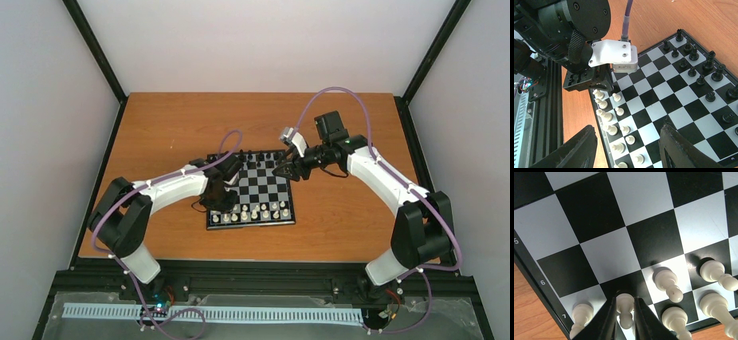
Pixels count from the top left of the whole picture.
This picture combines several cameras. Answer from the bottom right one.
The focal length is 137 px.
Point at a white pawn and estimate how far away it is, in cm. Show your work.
Pixel: (625, 306)
Opposite edges: (625, 293), (625, 329)
Apparent size = 329 − 293 = 36 px
Real size ≈ 2.4 cm
Distance from the camera = focal length × real size / apparent size = 137 × 2.4 / 36 = 9.1 cm
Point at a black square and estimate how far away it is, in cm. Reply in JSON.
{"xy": [629, 284], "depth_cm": 10.0}
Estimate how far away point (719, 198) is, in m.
0.084
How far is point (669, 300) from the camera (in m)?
0.106
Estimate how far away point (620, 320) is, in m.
0.083
